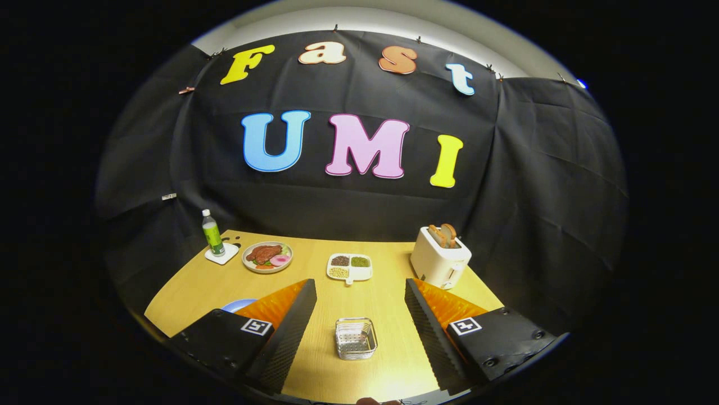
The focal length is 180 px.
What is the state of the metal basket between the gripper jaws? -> Empty and open-topped
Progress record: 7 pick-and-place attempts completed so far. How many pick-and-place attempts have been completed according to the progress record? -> According to the record, 7 attempts have been completed.
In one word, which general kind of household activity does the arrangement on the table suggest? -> Cooking
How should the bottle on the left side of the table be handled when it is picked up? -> Grasp it gently around its body and keep it vertical while lifting.
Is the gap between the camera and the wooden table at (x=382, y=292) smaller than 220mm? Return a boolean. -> False
